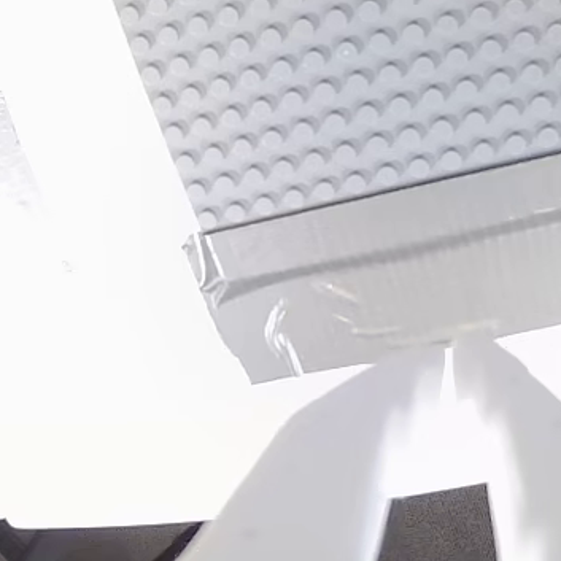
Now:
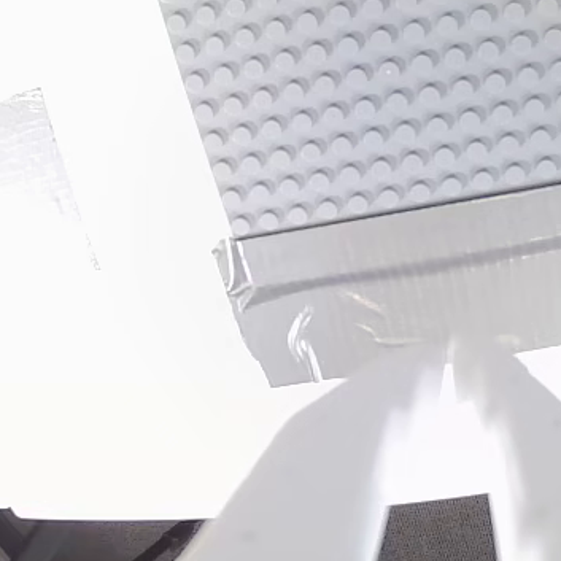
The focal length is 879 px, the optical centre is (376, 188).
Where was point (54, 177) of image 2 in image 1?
[21, 180]
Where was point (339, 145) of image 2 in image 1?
[301, 131]
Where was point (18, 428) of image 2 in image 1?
[4, 436]
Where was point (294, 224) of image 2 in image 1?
[262, 215]
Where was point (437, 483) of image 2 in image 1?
[428, 476]
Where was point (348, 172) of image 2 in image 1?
[313, 158]
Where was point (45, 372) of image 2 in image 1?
[26, 379]
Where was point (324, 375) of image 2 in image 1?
[305, 369]
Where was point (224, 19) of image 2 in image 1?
[177, 9]
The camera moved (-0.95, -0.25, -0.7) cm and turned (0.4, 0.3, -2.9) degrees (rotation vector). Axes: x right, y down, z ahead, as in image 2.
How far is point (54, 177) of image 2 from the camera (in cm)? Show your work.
Match in image 1: (21, 180)
Lens distortion: too large to triangulate
Estimated depth ≈ 23.6 cm
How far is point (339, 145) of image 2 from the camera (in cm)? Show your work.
Match in image 1: (301, 131)
Lens distortion: small
Without the rotation = (301, 131) rotated by (-0.4, -0.3, 2.9) degrees = (299, 133)
Shift in x = 299 − 339 = -40 px
Pixels from centre = 299 − 376 = -77 px
Depth = (focal length × move right − pixels from centre × move ahead) / shift = (879 × (-0.95) − (-77) × (-0.7)) / (-40) = (-835.05 − 53.9) / (-40) = -888.95 / (-40) = 22.2 cm
